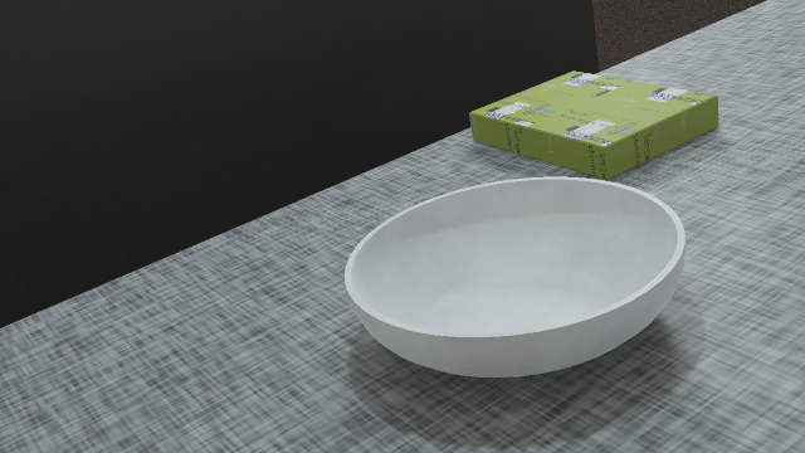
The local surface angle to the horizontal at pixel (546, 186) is 86°.
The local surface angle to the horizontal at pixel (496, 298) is 0°.
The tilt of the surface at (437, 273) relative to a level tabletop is 33°.
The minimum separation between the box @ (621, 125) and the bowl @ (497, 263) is 3.0 inches.
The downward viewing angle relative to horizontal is 24°.
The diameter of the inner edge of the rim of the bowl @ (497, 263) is 5.3 inches.
